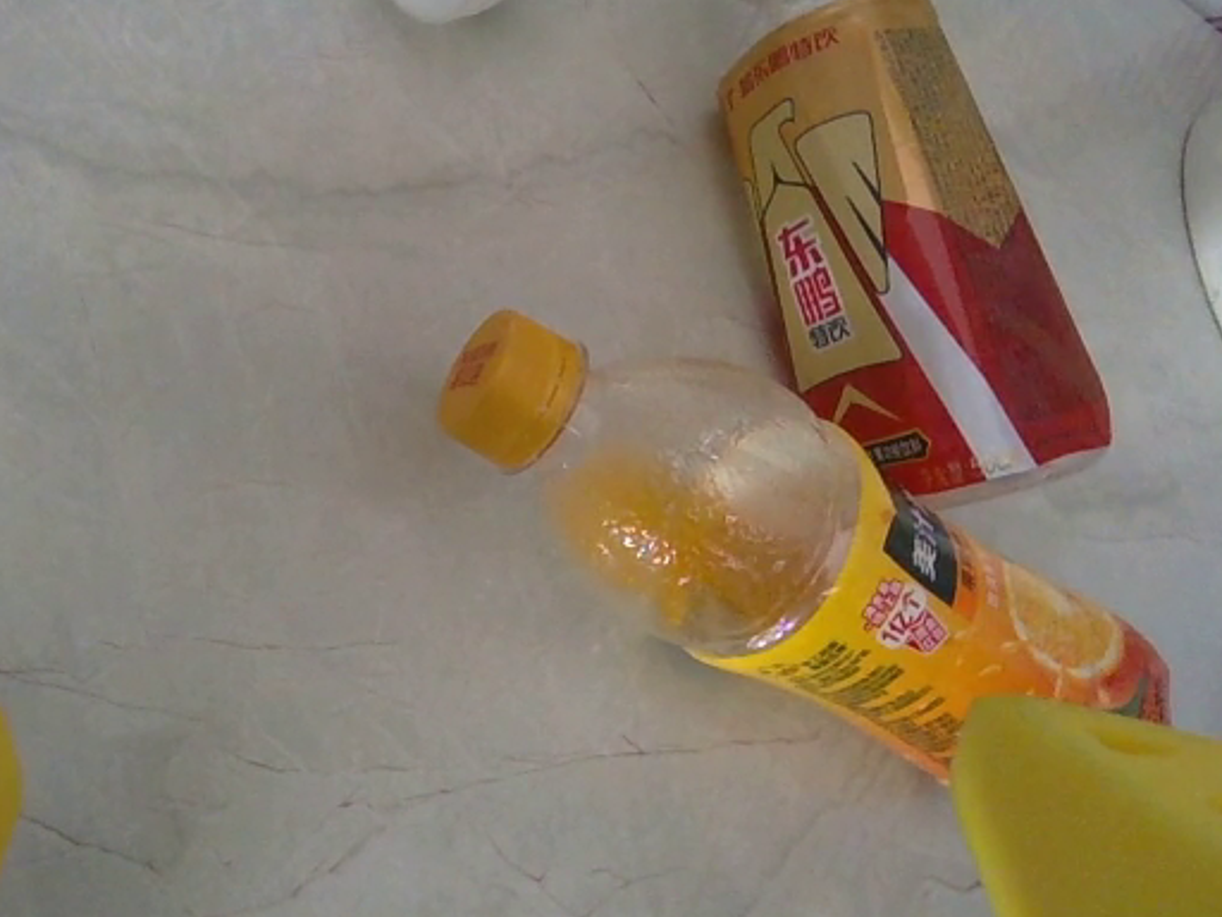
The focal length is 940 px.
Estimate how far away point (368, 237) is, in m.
0.230
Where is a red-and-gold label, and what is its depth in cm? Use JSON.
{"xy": [908, 249], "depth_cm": 24.0}
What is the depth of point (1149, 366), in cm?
39.5
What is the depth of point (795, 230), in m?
0.262
